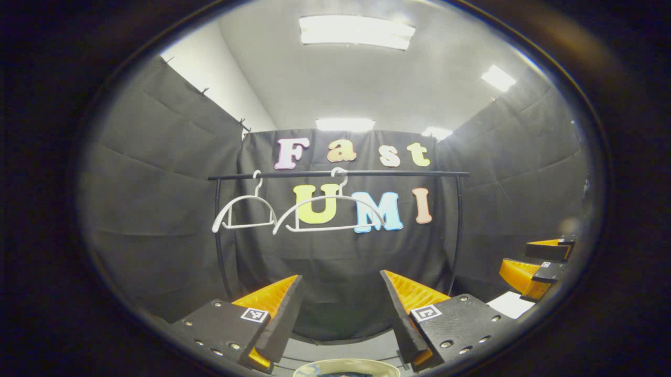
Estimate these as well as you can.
Prompt: the camera and the black rail seen at (398, 174) less than 30 centimetres apart? Reply YES or NO.
Response: NO

Prompt: Estimate the distance that separates the surface at (360, 180) and the surface at (371, 166). (in centimeters) No need to be exact.
Response: about 17 centimetres

Prompt: Distance of the surface at (371, 166) from the lens, in centimeters? No need to be exact.
Response: about 124 centimetres

Prompt: closer one? the surface at (438, 295) / the surface at (467, 247)
Response: the surface at (438, 295)

Prompt: How far off is the surface at (389, 193) from whoever took this picture, in centimeters? No need to be exact.
Response: about 110 centimetres

Prompt: From the camera's point of view, is the surface at (405, 103) or the surface at (360, 180) farther away?
Response: the surface at (405, 103)

